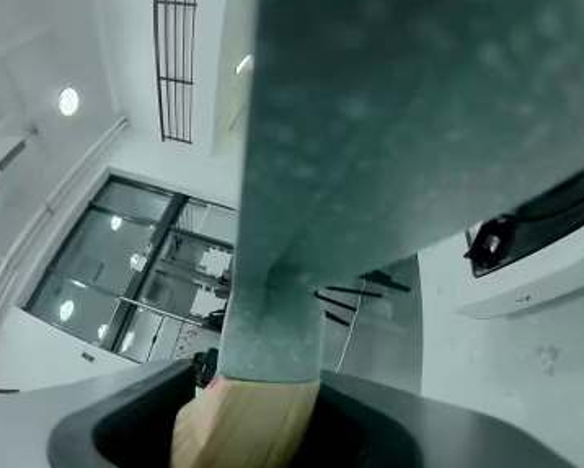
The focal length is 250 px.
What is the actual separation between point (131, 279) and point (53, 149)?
3060 millimetres

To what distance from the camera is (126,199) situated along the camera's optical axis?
433.5 centimetres

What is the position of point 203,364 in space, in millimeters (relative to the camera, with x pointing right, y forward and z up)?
(-1061, 2698, -1643)

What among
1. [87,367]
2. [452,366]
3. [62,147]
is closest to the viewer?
[452,366]

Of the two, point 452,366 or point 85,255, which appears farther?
point 85,255

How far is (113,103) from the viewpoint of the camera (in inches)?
160.88

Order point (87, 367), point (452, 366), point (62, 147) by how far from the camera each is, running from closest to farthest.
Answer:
1. point (452, 366)
2. point (87, 367)
3. point (62, 147)

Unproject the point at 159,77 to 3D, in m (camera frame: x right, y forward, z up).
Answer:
(-2.276, 3.628, 2.906)

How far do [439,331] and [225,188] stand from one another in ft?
15.836

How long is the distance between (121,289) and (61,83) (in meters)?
3.914

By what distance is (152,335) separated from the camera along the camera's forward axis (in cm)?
337.4

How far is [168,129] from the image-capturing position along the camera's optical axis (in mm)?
4620

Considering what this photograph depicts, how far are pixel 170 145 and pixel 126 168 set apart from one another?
1118 millimetres

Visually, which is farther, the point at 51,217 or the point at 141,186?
the point at 141,186

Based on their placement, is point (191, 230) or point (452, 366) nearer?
point (452, 366)

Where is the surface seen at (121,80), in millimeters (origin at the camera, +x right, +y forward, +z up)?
(-3169, 3651, 3095)

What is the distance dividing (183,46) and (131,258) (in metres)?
3.813

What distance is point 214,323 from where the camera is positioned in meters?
3.692

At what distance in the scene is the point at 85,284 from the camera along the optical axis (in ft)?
10.747

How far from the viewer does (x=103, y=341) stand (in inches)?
116.41

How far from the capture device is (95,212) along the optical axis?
12.950ft

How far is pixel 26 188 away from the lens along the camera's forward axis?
278.4cm

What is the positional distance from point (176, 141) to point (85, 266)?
328.4 cm
